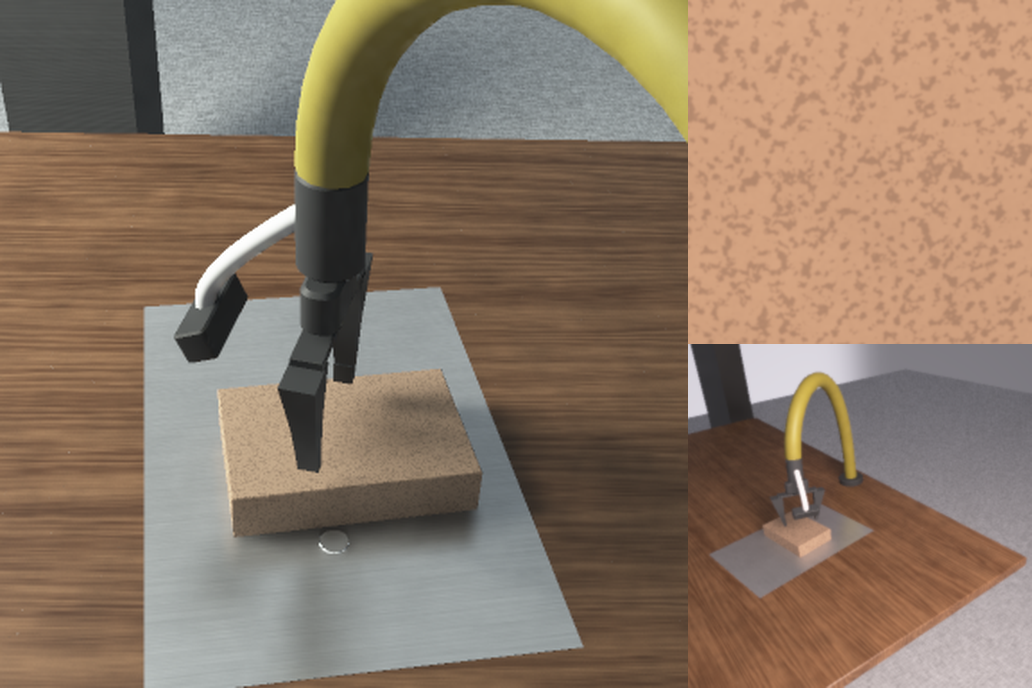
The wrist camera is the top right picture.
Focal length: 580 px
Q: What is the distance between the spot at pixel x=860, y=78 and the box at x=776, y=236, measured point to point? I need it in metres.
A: Around 0.026 m.
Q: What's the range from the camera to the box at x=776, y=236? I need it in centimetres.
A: I'd say 8.7 cm.
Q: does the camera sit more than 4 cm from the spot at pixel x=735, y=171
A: Yes.
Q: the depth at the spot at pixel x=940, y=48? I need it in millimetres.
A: It's roughly 82 mm from the lens.
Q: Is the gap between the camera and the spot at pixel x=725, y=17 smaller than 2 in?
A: No.
